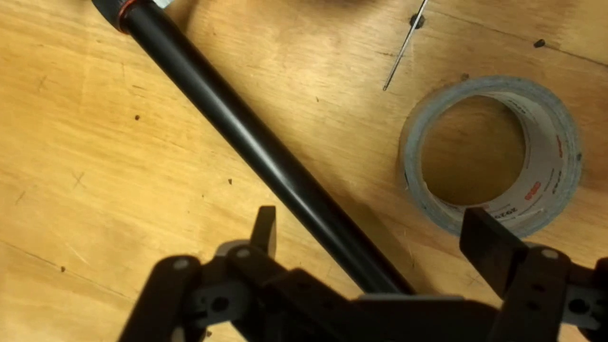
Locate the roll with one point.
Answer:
(554,142)

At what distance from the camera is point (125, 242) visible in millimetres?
315

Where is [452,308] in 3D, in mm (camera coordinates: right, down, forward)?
(39, 36, 92)

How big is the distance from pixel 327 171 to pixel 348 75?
72mm

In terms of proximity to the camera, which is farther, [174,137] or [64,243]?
[64,243]

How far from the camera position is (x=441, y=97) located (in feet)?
0.637

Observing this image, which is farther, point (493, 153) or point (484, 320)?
point (493, 153)

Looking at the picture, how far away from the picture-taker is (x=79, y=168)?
0.307 meters

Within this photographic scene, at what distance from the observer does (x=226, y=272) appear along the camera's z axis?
0.112m

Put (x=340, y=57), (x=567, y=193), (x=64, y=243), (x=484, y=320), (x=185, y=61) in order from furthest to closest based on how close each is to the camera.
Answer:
1. (x=64, y=243)
2. (x=340, y=57)
3. (x=185, y=61)
4. (x=567, y=193)
5. (x=484, y=320)

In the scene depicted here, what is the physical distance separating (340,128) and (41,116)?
0.258 metres

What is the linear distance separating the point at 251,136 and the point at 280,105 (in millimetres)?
47

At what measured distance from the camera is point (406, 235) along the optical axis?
264 millimetres

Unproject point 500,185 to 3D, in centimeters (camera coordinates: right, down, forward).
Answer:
(13.6, 0.8, 24.3)

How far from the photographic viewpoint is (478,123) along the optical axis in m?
0.238

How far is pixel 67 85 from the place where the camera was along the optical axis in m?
0.292

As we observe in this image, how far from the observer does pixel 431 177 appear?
0.251 m

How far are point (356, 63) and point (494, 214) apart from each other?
0.449 feet
